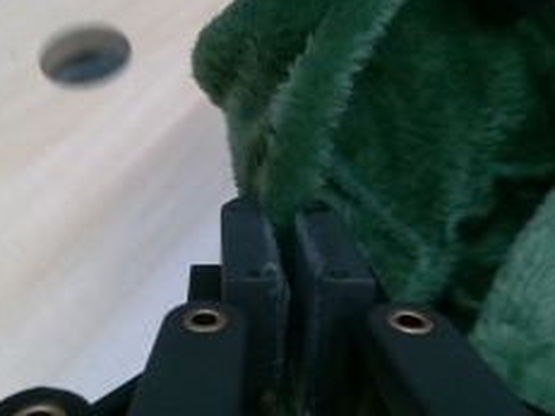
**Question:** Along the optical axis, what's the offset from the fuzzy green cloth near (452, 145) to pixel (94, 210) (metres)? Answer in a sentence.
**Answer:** It's 0.068 m deeper.

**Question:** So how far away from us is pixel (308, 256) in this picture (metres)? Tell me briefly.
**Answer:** 0.088 m from the camera.

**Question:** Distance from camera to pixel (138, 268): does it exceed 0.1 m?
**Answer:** yep

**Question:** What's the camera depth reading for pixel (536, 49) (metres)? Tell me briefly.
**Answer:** Roughly 0.157 m from the viewpoint.

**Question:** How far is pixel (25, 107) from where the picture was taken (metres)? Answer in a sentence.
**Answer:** I'd say 0.257 m.

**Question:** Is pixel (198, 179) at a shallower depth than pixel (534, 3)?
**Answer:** nope

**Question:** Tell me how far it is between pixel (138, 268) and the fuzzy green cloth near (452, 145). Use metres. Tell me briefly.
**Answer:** roughly 0.130 m

